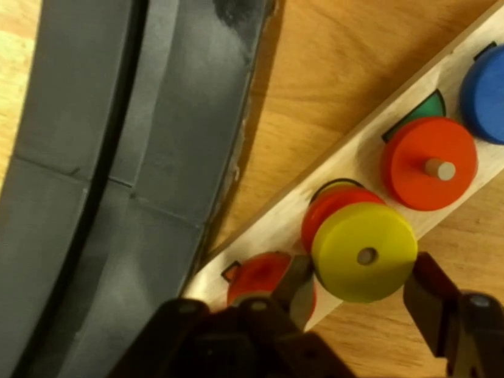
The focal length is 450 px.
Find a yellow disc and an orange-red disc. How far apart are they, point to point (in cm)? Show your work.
Yellow disc: pixel (363, 250), depth ≈ 15.4 cm
Orange-red disc: pixel (434, 137), depth ≈ 16.6 cm
Gap in the image plane ≈ 5.0 cm
Depth gap = 16.6 - 15.4 = 1.2 cm
Total distance = √(gap in the image plane² + depth gap²) = √(5.0² + 1.2²) = 5.1 cm
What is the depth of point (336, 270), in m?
0.153
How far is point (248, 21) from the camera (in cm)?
15.6
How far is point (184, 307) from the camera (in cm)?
12.1
